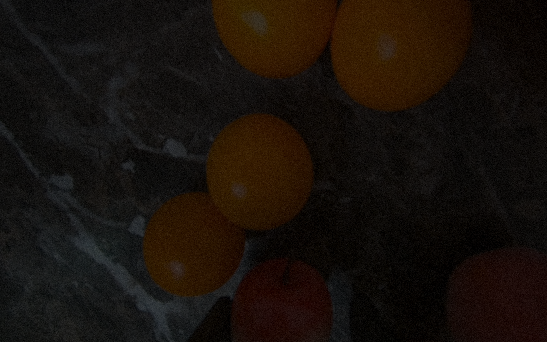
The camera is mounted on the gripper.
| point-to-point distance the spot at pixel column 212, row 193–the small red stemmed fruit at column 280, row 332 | 4.4 centimetres |
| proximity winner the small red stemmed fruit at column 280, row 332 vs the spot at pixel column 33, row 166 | the small red stemmed fruit at column 280, row 332 |
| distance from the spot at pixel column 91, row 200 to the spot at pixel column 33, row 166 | 3.0 centimetres |
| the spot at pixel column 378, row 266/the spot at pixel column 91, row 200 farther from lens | the spot at pixel column 91, row 200 |
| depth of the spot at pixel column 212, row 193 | 7.4 centimetres |
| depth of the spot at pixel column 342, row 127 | 8.7 centimetres |
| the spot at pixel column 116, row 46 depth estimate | 9.9 centimetres |
